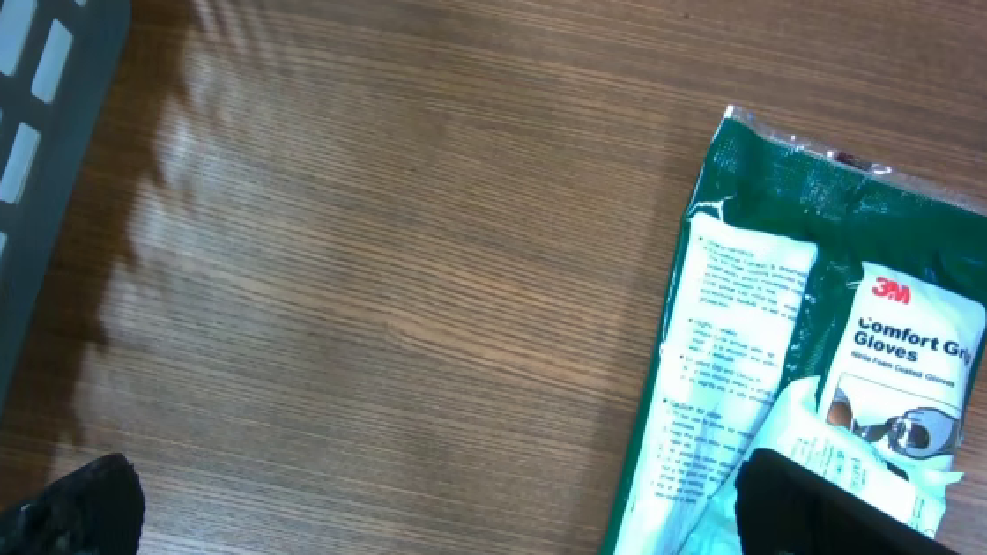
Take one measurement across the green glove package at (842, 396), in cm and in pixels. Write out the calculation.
Real size ≈ 12.7 cm
Endpoints: (657, 351), (959, 426)
Size in pixels = √((959 − 657)² + (426 − 351)²) = 311 px
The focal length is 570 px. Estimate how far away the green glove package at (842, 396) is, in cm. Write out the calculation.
Depth = focal length × real size ÷ size in pixels = 570 × 12.7 ÷ 311 = 23.3 cm
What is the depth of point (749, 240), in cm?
23.5
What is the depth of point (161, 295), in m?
0.24
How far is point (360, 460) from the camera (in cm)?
23.5
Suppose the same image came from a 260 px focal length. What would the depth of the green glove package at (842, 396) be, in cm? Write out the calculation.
Depth = focal length × real size ÷ size in pixels = 260 × 12.7 ÷ 311 = 10.6 cm
